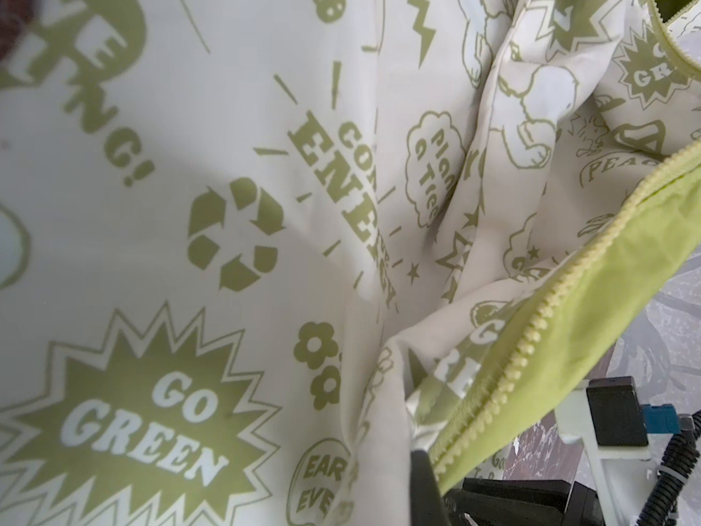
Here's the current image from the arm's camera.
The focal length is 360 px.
Q: How far from the camera would you say the spot at (101, 506) is?
A: around 10.0 cm
Q: How far is it from the spot at (426, 50) over to the spot at (101, 506)?
A: around 17.2 cm
Q: What's the camera's distance to the spot at (456, 66)?
A: around 15.6 cm
Q: how far away is the spot at (426, 50) from the camera in this shot
A: around 14.5 cm
Q: Please report the distance between the lens and the spot at (559, 143).
A: around 19.3 cm
Q: Checking: how far is the spot at (58, 439) from my camera right now?
A: around 9.2 cm
Q: Is the spot at (546, 163) less than 40 cm away from where the picture was taken?
A: yes
Q: Quick one: depth of the spot at (481, 2)?
A: around 15.7 cm
